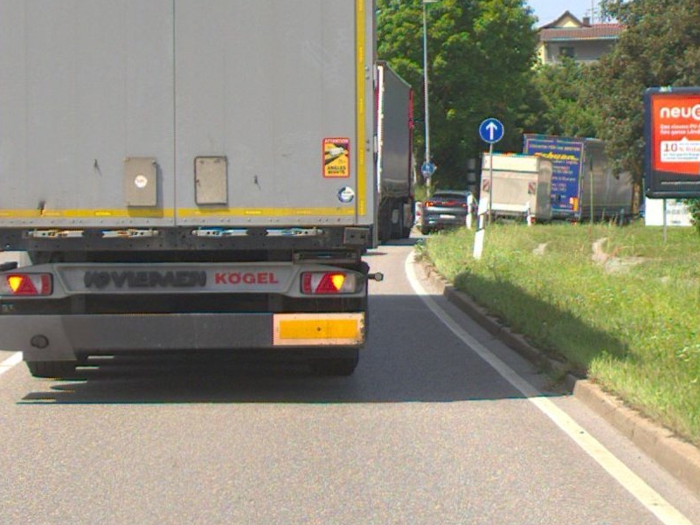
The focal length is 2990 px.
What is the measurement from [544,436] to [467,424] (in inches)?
49.5

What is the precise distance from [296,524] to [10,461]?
2.99 m

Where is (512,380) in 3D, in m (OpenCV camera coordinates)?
(1.15, 0.83, 21.16)

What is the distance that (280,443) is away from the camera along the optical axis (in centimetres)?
1651

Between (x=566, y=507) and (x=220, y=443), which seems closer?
(x=566, y=507)

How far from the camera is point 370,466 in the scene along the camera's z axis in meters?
15.3

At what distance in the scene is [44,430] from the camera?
17.2 m

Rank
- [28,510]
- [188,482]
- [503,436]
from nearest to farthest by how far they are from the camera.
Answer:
1. [28,510]
2. [188,482]
3. [503,436]

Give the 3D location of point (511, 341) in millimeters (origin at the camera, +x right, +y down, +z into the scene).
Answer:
(1401, 673, 26003)

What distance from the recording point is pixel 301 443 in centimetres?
1649

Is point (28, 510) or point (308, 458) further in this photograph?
point (308, 458)

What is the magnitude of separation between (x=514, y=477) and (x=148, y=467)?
186 cm

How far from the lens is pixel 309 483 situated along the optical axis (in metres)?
14.5

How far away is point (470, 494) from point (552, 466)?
1.41m

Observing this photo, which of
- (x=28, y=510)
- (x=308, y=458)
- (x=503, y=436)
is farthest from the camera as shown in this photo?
(x=503, y=436)

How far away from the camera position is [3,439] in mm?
16562

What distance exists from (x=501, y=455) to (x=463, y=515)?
8.00 ft

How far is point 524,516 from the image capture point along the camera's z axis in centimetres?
1326

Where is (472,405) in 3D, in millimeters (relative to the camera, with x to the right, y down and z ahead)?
(768, 893, 18798)

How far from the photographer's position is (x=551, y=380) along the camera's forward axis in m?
21.1

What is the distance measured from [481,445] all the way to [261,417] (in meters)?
2.11

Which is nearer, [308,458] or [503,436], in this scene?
[308,458]

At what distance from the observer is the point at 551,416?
59.4 ft
